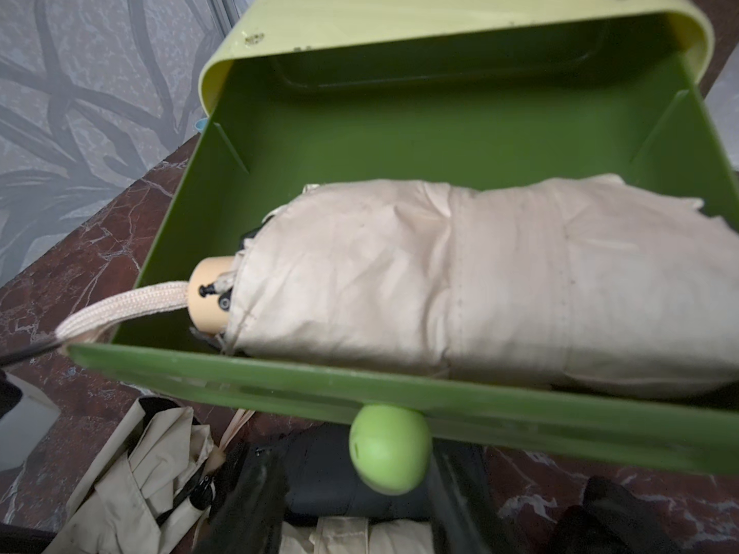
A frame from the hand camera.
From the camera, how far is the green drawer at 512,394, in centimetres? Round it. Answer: 7 cm.
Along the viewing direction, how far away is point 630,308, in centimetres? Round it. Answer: 9 cm.
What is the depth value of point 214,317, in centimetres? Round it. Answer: 11 cm.
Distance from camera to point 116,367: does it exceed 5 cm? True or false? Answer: True.
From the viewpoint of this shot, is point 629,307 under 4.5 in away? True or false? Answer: True.
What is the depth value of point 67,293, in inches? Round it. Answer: 15 in.
